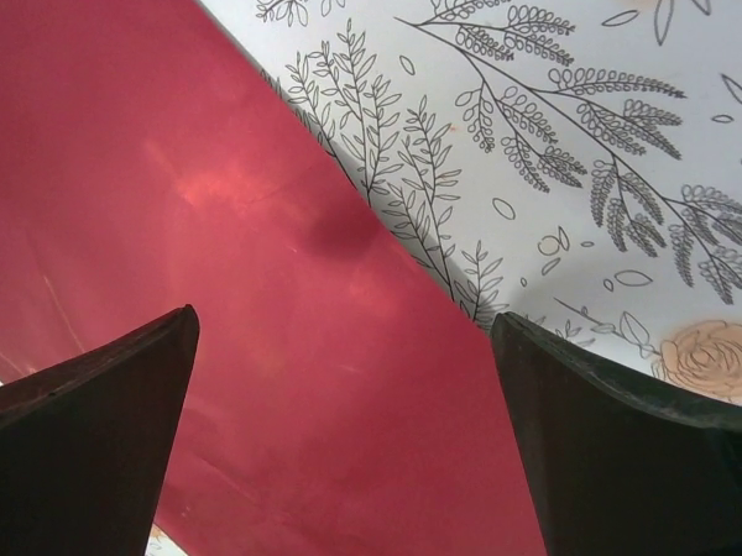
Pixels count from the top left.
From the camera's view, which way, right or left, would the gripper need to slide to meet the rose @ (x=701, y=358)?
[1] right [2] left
[1] right

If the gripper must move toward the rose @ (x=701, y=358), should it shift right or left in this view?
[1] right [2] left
[1] right

